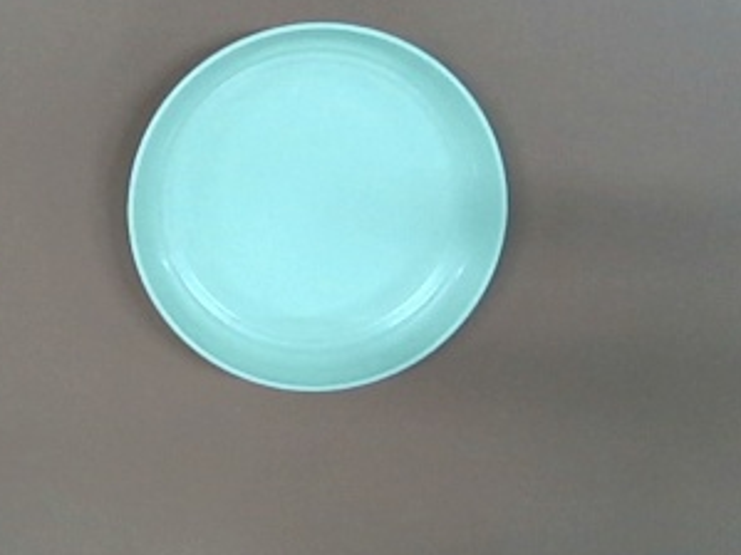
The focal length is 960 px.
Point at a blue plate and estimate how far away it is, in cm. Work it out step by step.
Pixel: (320, 196)
Edges: (130, 206), (506, 206)
Apparent span = 506 − 130 = 376 px
Real span ≈ 19.8 cm
Distance = focal length × real span ÷ apparent span = 960 × 19.8 ÷ 376 = 50.6 cm
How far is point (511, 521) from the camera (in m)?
0.586
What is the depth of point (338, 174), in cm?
51.8
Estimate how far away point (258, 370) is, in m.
0.534
